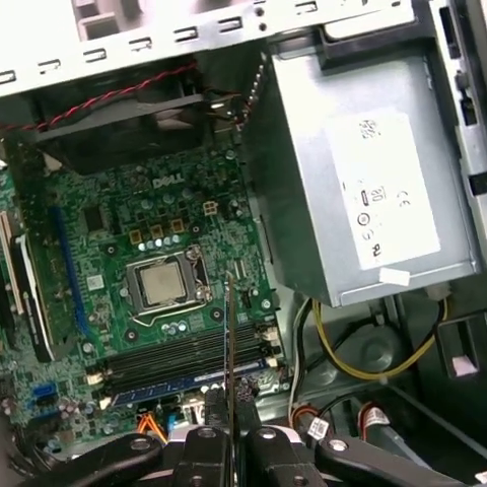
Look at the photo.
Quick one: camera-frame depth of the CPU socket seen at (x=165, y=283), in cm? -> ~33.9 centimetres
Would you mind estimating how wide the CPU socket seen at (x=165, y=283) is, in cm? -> ~4.5 centimetres
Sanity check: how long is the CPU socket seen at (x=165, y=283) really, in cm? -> ~6.5 centimetres
